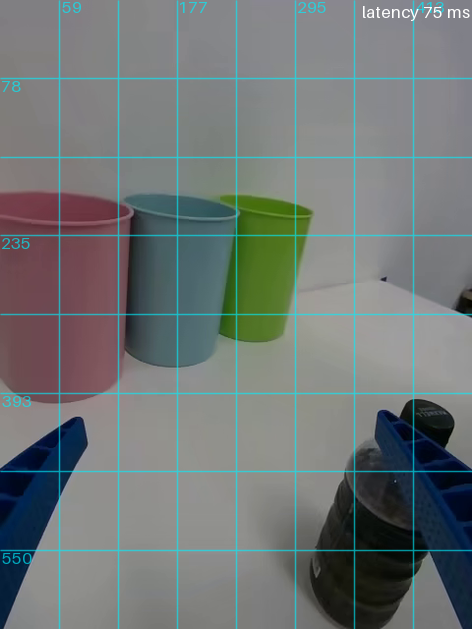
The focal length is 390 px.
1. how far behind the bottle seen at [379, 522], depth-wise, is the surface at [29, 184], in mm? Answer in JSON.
{"answer_mm": 253}
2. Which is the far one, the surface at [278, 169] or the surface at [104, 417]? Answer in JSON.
{"answer": "surface at [278, 169]"}
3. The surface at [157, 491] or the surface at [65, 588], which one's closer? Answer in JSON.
{"answer": "surface at [65, 588]"}
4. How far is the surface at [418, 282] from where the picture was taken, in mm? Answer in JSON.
{"answer_mm": 1236}
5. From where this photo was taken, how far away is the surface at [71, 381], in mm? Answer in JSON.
{"answer_mm": 458}
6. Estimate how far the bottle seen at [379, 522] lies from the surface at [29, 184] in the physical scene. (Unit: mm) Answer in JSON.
{"answer_mm": 530}
